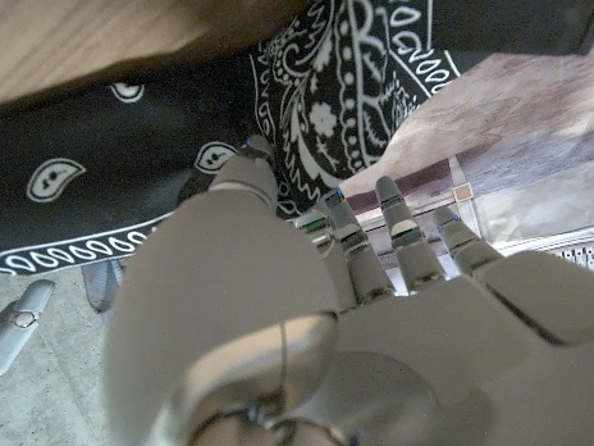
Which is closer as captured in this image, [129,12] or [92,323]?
[129,12]

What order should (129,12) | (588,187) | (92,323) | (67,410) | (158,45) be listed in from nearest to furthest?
(129,12)
(158,45)
(588,187)
(67,410)
(92,323)

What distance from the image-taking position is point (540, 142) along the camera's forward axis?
1.286ft

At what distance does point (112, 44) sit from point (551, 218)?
1.792ft

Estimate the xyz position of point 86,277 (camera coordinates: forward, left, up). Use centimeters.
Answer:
(87.1, 57.2, -14.0)

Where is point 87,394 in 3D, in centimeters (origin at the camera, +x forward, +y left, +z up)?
(81.6, 53.8, -41.3)

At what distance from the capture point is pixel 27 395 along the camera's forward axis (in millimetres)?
726

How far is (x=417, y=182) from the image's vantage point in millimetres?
486

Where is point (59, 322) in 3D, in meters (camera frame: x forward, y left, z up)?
(0.806, 0.593, -0.233)

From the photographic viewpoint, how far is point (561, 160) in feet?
1.256

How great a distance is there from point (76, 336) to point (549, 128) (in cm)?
112.6

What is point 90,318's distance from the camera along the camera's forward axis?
86.3 cm

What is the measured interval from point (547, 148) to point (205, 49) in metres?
0.491

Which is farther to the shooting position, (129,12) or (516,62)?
(516,62)

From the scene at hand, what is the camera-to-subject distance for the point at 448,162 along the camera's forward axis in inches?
17.94

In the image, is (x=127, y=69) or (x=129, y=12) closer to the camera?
(x=129, y=12)

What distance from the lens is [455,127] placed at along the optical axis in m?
0.448

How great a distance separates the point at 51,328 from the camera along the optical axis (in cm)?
78.9

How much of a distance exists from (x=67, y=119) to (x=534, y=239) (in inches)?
21.90

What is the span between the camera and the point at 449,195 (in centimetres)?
45.9

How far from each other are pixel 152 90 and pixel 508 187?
19.33 inches

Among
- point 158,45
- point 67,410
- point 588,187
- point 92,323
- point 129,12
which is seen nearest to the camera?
point 129,12

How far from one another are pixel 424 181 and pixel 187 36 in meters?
0.443
